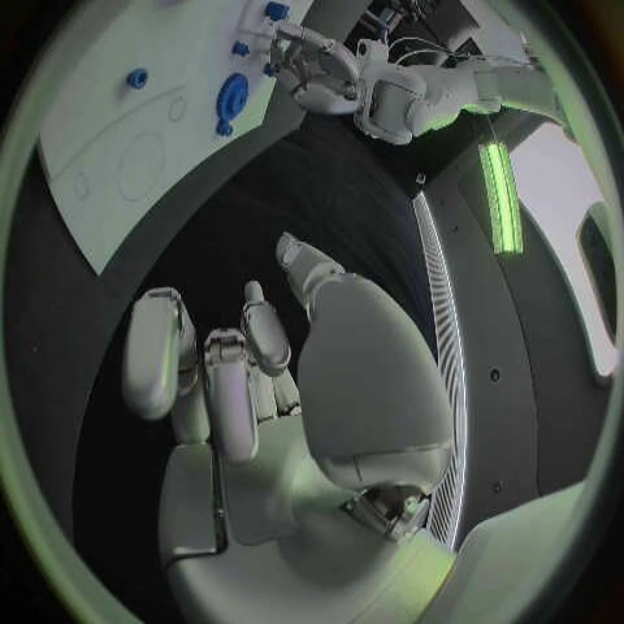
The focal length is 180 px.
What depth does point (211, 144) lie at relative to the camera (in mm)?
201

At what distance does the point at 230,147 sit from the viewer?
269mm

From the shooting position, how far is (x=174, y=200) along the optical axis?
20.3cm

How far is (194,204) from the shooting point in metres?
0.27

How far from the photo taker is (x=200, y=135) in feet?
0.55

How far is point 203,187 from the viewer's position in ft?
0.87

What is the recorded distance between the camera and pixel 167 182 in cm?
16.0
